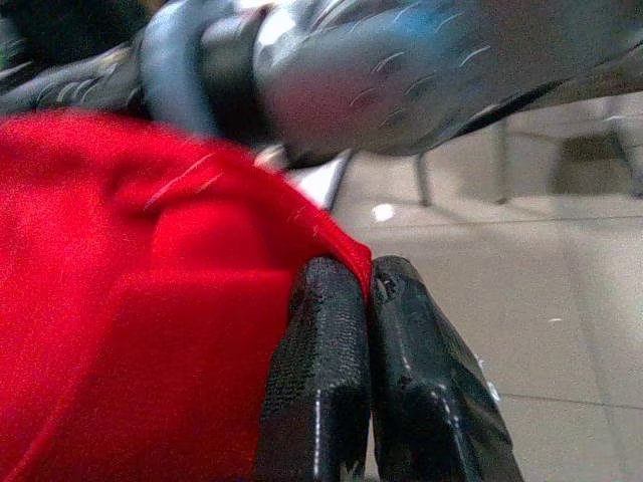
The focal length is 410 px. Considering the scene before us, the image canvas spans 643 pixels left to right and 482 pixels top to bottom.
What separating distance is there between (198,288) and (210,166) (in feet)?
0.093

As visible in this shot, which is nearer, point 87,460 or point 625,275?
point 87,460

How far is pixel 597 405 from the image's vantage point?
777mm

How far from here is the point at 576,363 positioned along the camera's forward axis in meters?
0.815

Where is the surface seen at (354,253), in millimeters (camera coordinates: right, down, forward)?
(6, 2, 85)

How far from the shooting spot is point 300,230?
0.089 meters

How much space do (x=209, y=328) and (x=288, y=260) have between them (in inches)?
0.91

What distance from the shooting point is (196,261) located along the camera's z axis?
0.303ft

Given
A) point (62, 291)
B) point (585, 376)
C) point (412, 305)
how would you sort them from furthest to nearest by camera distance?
point (585, 376) → point (62, 291) → point (412, 305)

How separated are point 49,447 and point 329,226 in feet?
0.232

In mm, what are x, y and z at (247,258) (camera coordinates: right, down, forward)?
(-18, 4, 96)

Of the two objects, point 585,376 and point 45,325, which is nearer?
point 45,325

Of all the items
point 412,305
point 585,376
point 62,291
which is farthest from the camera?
point 585,376

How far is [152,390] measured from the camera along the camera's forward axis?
0.278 feet

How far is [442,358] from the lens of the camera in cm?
6.1

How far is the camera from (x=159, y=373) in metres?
0.085

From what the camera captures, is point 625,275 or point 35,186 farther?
point 625,275

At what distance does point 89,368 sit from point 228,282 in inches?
1.24

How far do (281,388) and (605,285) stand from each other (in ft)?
3.285

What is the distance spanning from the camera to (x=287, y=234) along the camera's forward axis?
0.092 meters

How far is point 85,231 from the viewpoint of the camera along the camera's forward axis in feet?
0.332

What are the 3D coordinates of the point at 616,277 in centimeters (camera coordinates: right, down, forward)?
(62.0, 7.5, 86.0)

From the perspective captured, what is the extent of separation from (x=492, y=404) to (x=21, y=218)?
128mm
